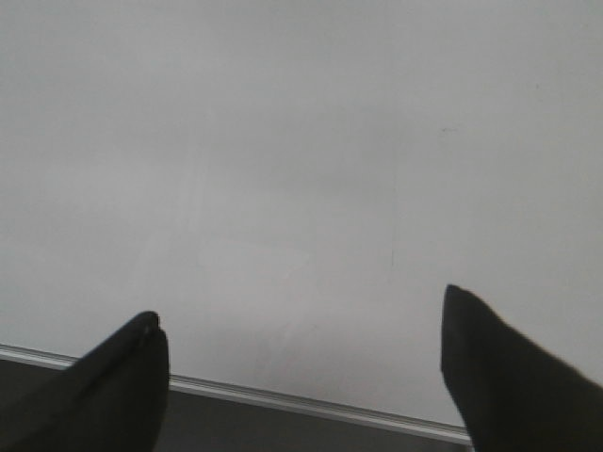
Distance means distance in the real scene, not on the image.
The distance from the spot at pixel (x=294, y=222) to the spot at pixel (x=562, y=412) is 26.4 cm.
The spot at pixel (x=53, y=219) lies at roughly 35.8 cm from the camera.
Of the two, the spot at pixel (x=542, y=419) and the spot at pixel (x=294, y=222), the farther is the spot at pixel (x=294, y=222).
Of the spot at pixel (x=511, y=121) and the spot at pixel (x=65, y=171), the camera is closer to the spot at pixel (x=511, y=121).
